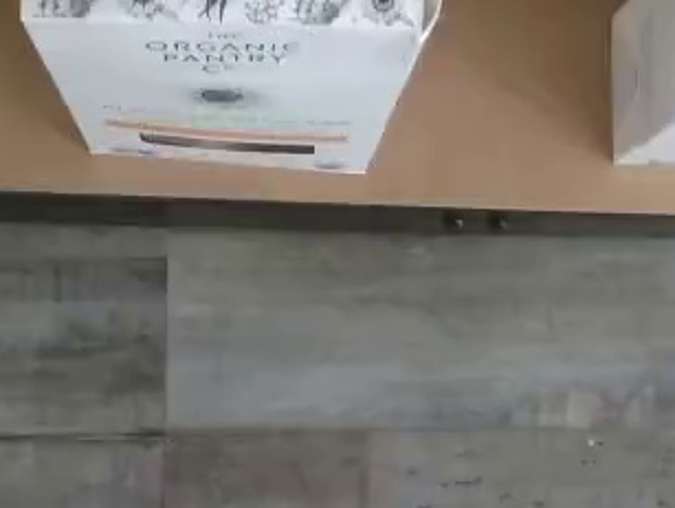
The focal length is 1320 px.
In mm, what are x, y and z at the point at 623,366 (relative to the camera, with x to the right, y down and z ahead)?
(139, 55, 648)

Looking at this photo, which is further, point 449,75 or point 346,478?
point 346,478

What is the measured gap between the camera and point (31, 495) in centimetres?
62.1

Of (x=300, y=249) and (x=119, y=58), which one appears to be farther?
(x=300, y=249)

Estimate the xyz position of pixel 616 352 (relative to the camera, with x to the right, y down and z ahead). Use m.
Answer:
(0.136, 0.048, 0.649)

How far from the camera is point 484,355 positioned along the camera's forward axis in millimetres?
645

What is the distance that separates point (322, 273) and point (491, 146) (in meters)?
0.110

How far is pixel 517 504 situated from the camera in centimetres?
63.4

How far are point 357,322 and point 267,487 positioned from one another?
0.091 metres

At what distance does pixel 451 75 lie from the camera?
0.591 m

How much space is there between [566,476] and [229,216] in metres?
0.206

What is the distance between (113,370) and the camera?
633 mm

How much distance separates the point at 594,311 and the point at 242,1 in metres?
0.314

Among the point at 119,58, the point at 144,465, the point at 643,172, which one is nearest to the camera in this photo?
the point at 119,58

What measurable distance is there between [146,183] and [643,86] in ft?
0.688

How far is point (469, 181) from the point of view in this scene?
585 mm

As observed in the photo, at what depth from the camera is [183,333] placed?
0.638 meters

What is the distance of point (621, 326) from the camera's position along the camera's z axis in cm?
65.1

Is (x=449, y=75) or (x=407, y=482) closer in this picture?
(x=449, y=75)

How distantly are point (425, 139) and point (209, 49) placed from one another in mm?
186

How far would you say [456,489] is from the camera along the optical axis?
633 millimetres

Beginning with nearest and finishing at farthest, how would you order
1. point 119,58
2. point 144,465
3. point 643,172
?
point 119,58
point 643,172
point 144,465

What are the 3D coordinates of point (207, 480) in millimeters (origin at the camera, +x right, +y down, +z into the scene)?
(-62, 108, 627)
